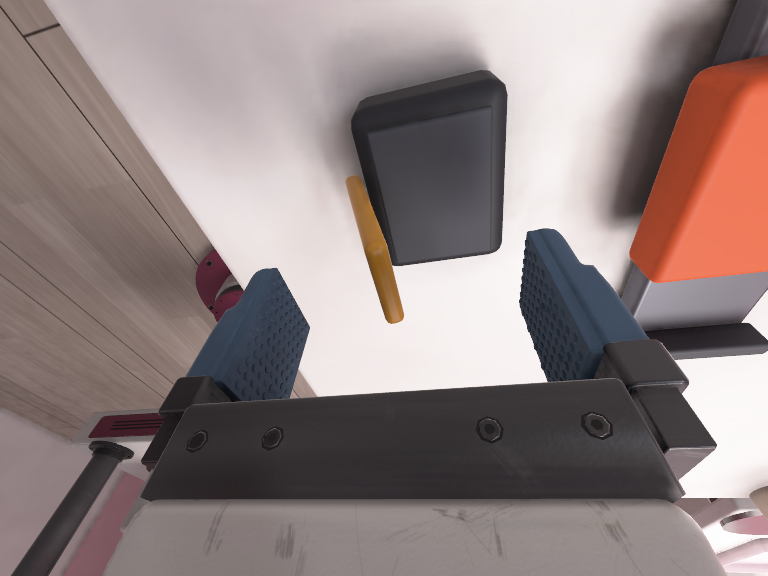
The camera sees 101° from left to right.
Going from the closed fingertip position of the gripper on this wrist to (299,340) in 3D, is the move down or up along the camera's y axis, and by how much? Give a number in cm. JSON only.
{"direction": "down", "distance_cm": 2.4}

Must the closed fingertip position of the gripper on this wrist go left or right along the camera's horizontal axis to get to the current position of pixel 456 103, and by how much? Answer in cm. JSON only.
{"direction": "right", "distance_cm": 2.3}

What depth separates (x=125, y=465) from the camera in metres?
0.794

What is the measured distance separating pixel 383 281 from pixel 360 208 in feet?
0.106

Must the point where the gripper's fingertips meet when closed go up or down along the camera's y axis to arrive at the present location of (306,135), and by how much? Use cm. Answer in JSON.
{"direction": "up", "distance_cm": 8.5}

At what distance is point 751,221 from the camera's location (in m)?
0.146

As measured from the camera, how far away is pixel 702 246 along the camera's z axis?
15.6 centimetres

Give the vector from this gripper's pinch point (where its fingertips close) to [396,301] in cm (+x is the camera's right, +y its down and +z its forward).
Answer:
(-0.3, 0.6, -1.1)

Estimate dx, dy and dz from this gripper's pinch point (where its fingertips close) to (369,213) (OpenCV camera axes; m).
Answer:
(-0.013, -0.028, -0.012)

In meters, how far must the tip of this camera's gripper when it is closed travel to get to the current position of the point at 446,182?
0.058

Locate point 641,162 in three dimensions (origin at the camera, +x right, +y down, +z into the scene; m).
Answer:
(0.144, -0.070, 0.176)

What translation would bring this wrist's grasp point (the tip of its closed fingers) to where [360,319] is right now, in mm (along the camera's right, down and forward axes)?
(-28, 28, 147)

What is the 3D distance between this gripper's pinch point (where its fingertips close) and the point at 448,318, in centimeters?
15.0

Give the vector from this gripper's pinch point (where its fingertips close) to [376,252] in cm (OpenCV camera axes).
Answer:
(-1.0, -1.1, -2.7)

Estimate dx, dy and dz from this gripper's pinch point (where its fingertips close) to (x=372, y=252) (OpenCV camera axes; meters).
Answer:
(-0.011, -0.011, -0.027)

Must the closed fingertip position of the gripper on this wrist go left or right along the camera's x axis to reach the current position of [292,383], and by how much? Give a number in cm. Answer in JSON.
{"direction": "left", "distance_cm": 4.4}

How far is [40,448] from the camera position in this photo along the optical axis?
8.018ft

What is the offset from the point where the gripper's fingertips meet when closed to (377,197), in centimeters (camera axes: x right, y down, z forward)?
(-1.1, -4.6, 3.1)
